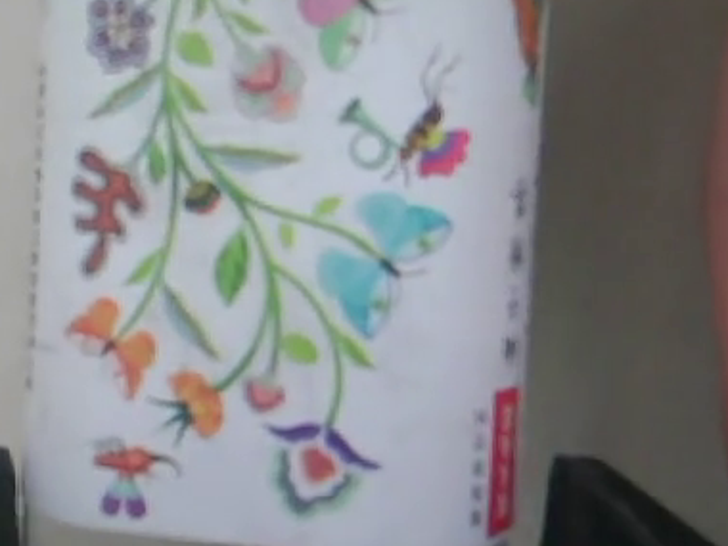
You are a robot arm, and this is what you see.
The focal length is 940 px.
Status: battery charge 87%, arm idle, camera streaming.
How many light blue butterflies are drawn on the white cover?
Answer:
Just one
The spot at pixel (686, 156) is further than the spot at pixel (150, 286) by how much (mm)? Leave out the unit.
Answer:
57
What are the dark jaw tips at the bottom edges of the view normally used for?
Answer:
Gripping and picking things up
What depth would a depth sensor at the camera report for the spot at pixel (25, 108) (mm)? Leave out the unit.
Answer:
173
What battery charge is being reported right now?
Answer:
87%
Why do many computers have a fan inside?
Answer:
The fan moves air over hot parts such as the processor so they don't overheat.
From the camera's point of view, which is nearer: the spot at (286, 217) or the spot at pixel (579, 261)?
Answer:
spot at (286, 217)
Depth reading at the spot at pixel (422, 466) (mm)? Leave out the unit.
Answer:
103
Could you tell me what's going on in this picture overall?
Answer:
A white printed sheet or book cover lies on a plain greyish surface. It is decorated with colourful flowers, leaves and insects on curling green stems, with some blurry writing along its sides. A blurry reddish shape shows at the right edge.
